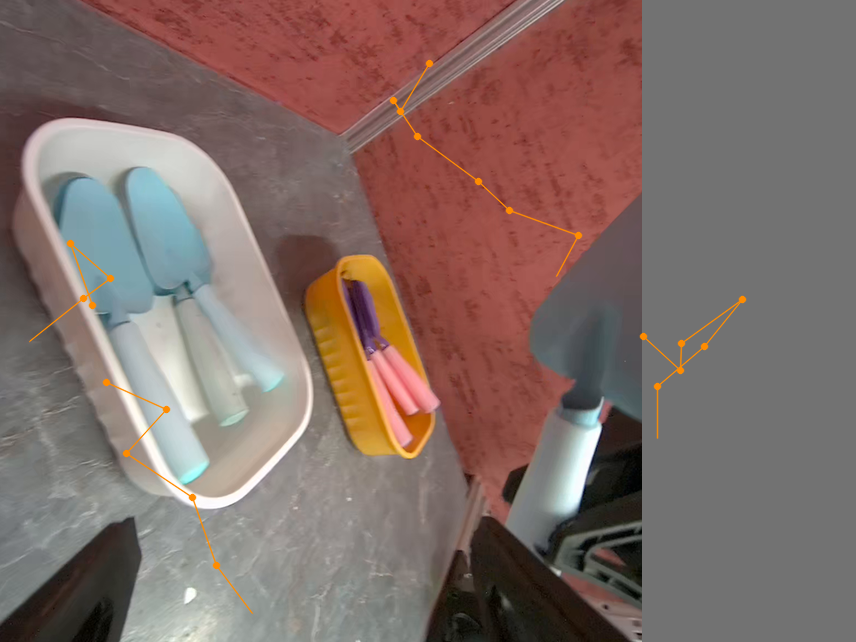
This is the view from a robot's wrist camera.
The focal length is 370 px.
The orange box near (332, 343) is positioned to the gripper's right.
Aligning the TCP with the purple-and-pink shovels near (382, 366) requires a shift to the right.
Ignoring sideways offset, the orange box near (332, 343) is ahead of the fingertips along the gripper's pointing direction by 32.7 centimetres.
